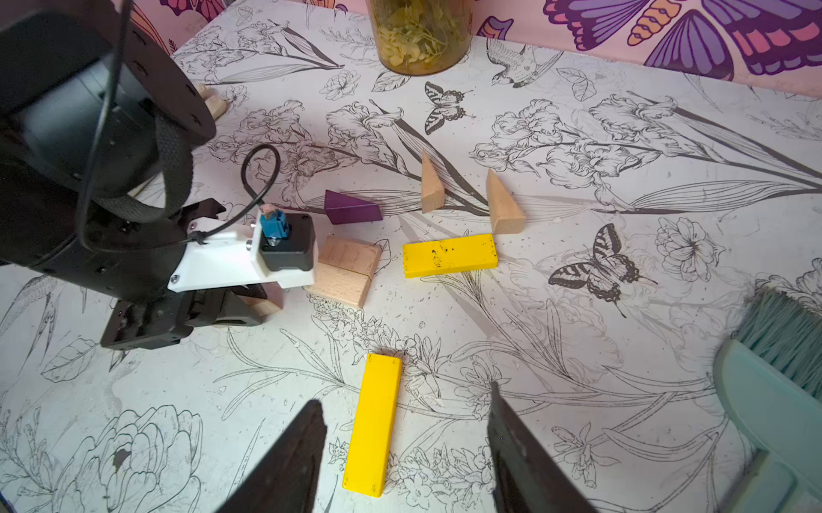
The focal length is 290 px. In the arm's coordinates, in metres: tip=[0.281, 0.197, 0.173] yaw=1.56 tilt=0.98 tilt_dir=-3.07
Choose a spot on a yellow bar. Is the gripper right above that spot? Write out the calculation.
Yellow bar: pixel (448, 255)
Going straight down, the gripper lands at: (431, 421)
Error right in the picture ≈ 0.023 m
Error up in the picture ≈ 0.133 m
Picture right, in the arm's axes = (cos(yaw), sin(yaw)) = (cos(1.56), sin(1.56)) = (0.011, 1.000)
Picture up, in the arm's axes = (-sin(yaw), cos(yaw)) = (-1.000, 0.011)
Move = error right × picture right + error up × picture up = 0.023 × (0.011, 1.000) + 0.133 × (-1.000, 0.011) = (-0.133, 0.024) m
New position = tip + move = (0.281, 0.197) + (-0.133, 0.024) = (0.148, 0.221) m
Distance to move = √((-0.133)² + 0.024²) = 0.135 m
Lined up (within 0.02 m)? 0.135 ≥ 0.02, so no
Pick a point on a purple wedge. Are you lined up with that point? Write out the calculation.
Purple wedge: pixel (349, 208)
Going straight down, the gripper lands at: (431, 421)
Error right in the picture ≈ -0.077 m
Error up in the picture ≈ 0.182 m
Picture right, in the arm's axes = (cos(yaw), sin(yaw)) = (cos(1.56), sin(1.56)) = (0.011, 1.000)
Picture up, in the arm's axes = (-sin(yaw), cos(yaw)) = (-1.000, 0.011)
Move = error right × picture right + error up × picture up = -0.077 × (0.011, 1.000) + 0.182 × (-1.000, 0.011) = (-0.183, -0.075) m
New position = tip + move = (0.281, 0.197) + (-0.183, -0.075) = (0.098, 0.122) m
Distance to move = √((-0.183)² + (-0.075)²) = 0.198 m
Lined up (within 0.02 m)? 0.198 ≥ 0.02, so no
